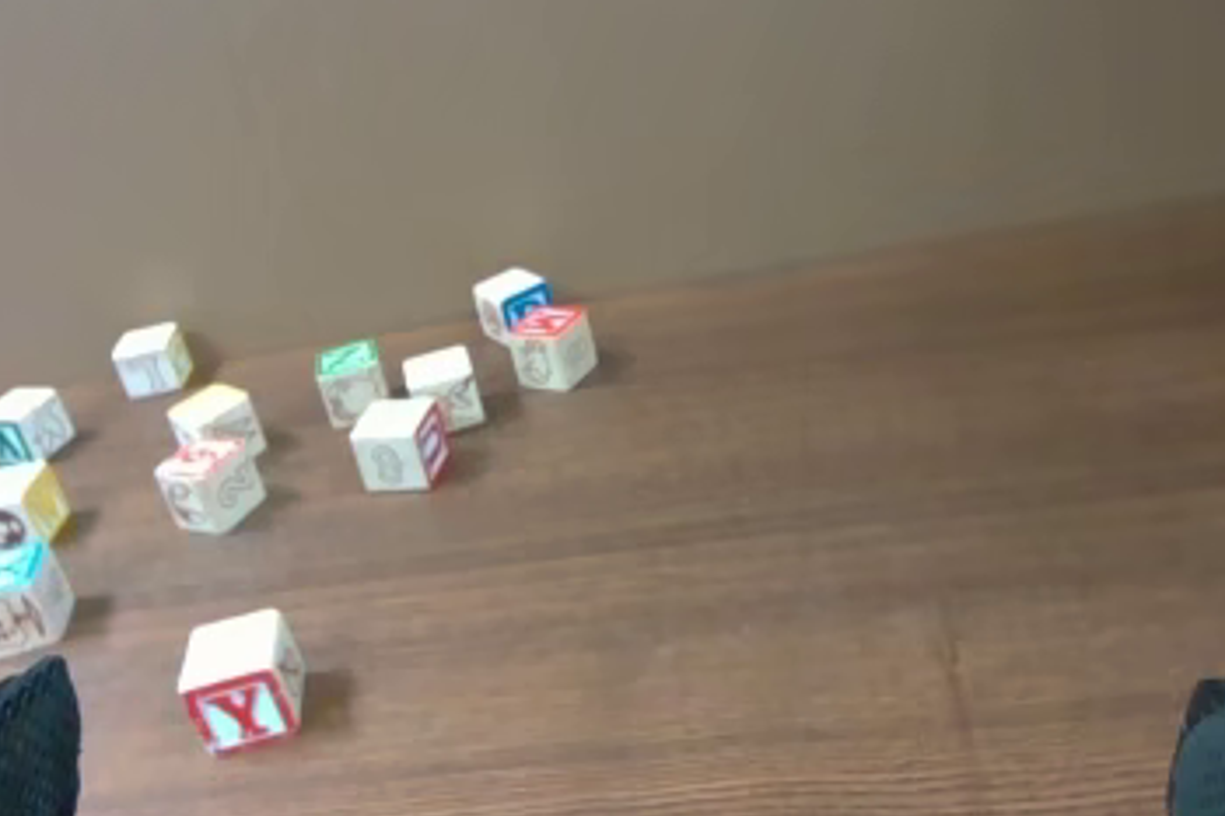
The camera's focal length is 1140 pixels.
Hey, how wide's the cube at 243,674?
3.7 centimetres.
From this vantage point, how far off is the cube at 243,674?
36.1 centimetres.
